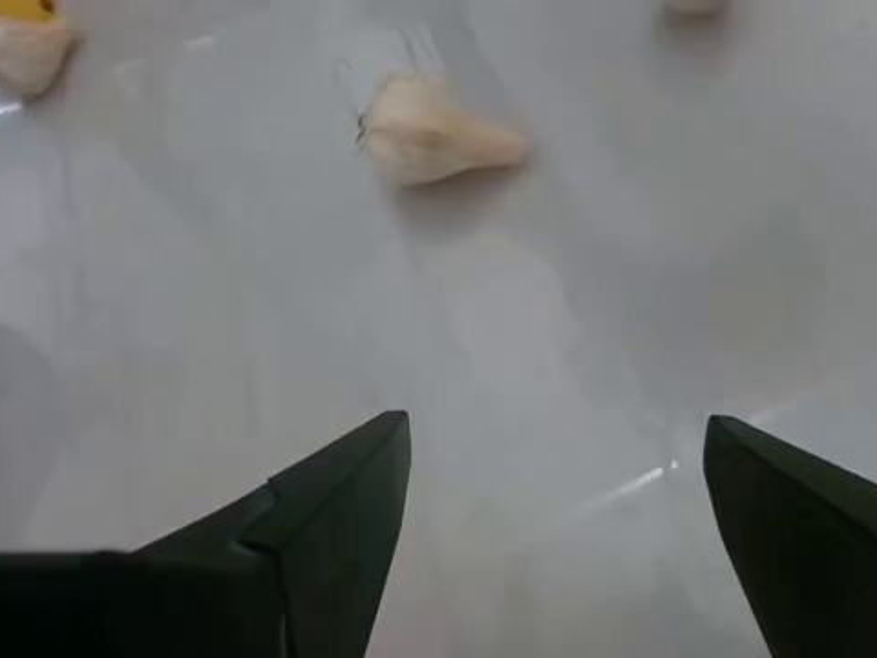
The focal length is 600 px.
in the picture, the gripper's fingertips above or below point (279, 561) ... Above.
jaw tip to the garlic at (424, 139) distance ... 15.1 centimetres.
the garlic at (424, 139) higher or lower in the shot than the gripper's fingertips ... Higher.
